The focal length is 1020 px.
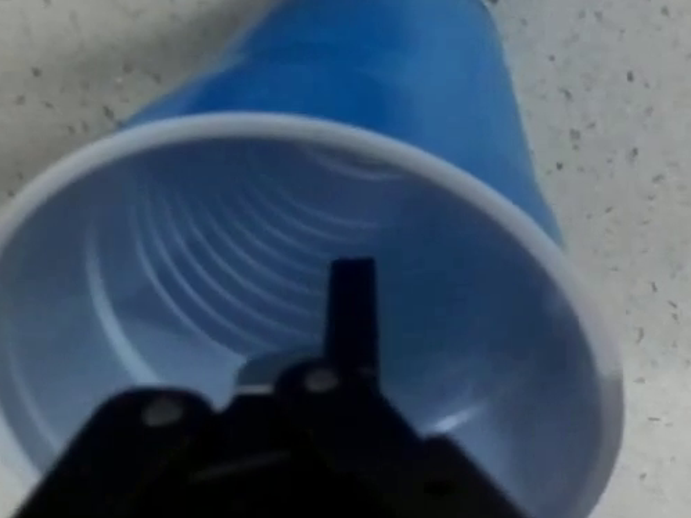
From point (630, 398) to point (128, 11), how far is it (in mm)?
171

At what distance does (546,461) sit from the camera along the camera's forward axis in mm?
163

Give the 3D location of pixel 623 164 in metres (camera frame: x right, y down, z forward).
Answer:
(0.069, -0.024, 0.249)

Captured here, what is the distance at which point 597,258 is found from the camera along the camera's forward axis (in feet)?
0.869

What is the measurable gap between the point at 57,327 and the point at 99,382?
0.47 inches

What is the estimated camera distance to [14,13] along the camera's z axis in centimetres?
24.7

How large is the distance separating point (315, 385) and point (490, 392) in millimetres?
60

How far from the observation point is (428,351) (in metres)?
0.183

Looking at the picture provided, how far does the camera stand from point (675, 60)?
23.2 centimetres

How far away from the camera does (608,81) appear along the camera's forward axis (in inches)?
9.34

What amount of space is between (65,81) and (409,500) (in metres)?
0.190

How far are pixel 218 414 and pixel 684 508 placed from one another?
0.222m

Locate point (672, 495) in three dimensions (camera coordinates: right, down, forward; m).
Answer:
(0.097, 0.070, 0.302)

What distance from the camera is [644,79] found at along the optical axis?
9.30 inches

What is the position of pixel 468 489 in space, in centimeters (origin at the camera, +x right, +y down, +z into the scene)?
(1.2, 2.1, 9.6)

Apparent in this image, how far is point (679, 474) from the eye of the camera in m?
0.298

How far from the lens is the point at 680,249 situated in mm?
259
